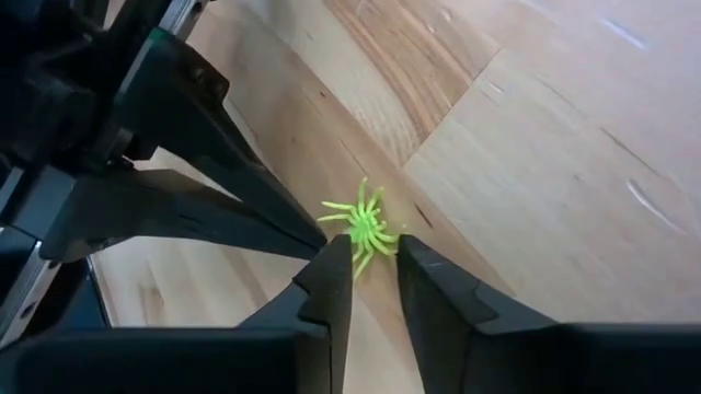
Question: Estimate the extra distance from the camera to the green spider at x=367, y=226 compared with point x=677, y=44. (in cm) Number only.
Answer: 5

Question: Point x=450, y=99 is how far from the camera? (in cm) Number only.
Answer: 10

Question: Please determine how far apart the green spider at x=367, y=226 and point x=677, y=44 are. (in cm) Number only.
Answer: 9

